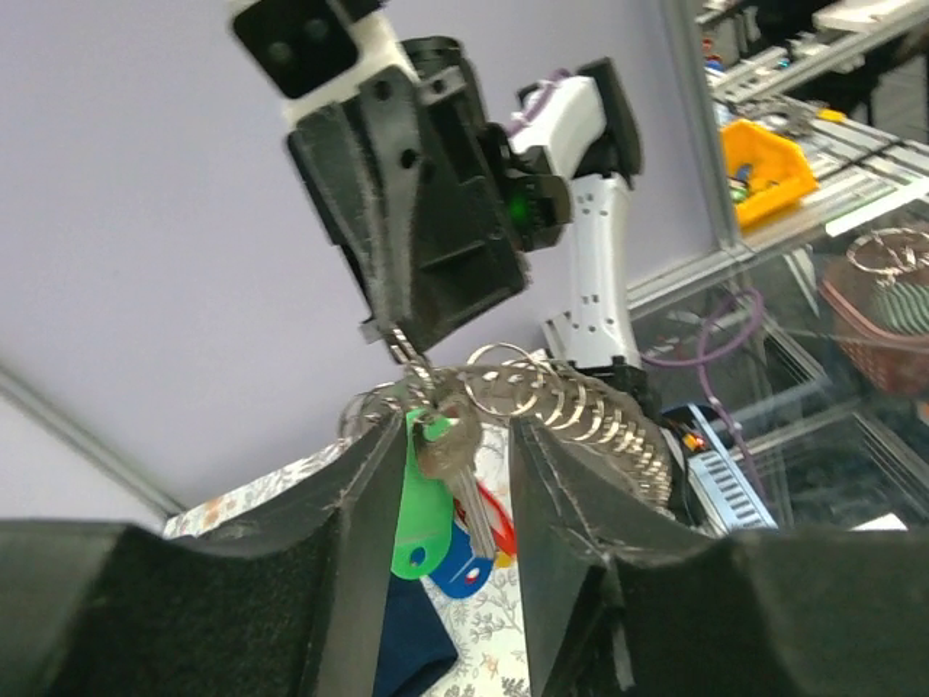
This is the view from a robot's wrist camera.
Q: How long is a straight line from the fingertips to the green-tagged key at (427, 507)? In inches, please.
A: The fingertips are 1.0 in from the green-tagged key at (427, 507).
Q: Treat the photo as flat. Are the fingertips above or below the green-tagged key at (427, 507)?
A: The fingertips appear above the green-tagged key at (427, 507) in the photo.
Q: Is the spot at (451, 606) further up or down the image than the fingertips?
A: The spot at (451, 606) is further down in the image.
